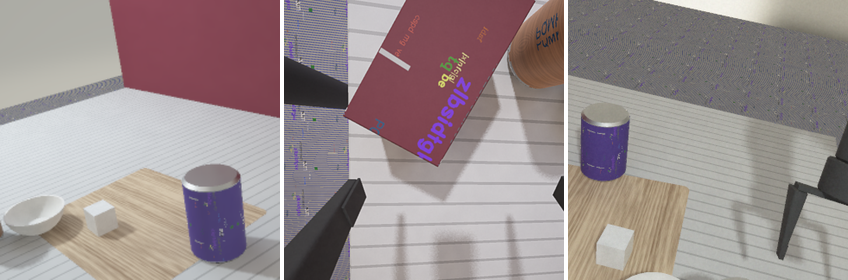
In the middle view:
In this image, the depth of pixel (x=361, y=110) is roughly 0.096 m.
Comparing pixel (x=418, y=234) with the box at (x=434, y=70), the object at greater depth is pixel (x=418, y=234).
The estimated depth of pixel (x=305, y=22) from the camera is 0.846 m.
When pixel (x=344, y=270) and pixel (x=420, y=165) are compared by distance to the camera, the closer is pixel (x=420, y=165).
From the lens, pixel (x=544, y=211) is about 0.189 m away.
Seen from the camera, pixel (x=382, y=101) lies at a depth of 0.096 m.
